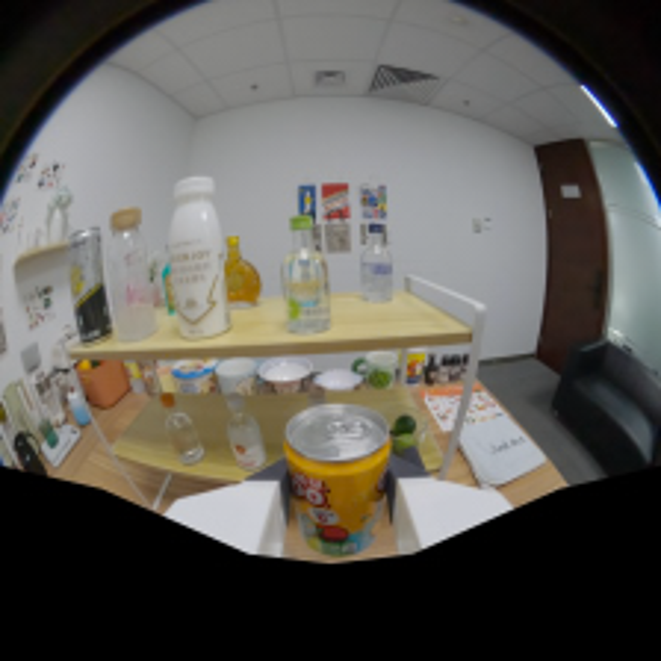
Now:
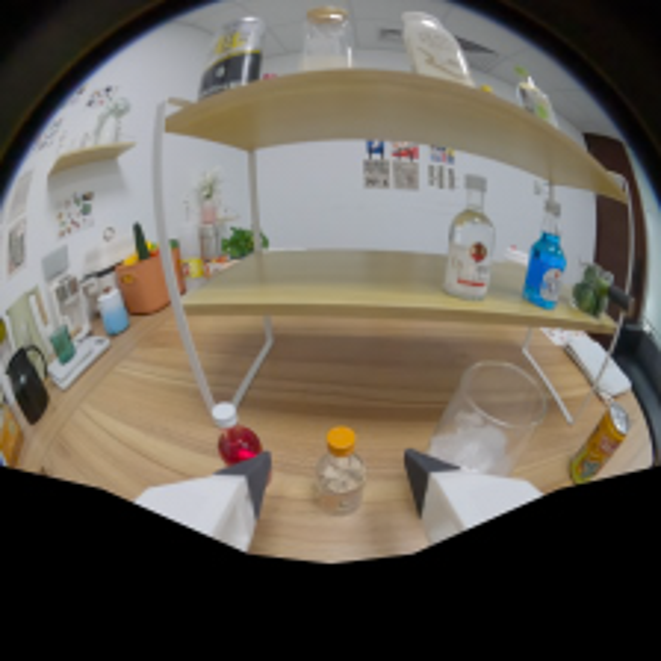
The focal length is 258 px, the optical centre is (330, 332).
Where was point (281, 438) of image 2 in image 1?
hidden
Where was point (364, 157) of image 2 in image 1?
hidden
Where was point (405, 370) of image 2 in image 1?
hidden
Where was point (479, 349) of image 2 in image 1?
hidden
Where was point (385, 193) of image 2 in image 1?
hidden
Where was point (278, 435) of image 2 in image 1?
hidden
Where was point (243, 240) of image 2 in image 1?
hidden
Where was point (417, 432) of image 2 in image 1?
hidden
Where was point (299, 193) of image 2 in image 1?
hidden
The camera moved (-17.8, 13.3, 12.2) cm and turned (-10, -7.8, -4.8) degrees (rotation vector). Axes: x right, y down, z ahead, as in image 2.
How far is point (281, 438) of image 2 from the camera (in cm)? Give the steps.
Same point in image 1: hidden, so can't triangulate
Depth: about 26.2 cm
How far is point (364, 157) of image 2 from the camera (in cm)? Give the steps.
Same point in image 1: hidden, so can't triangulate
Depth: about 156.0 cm
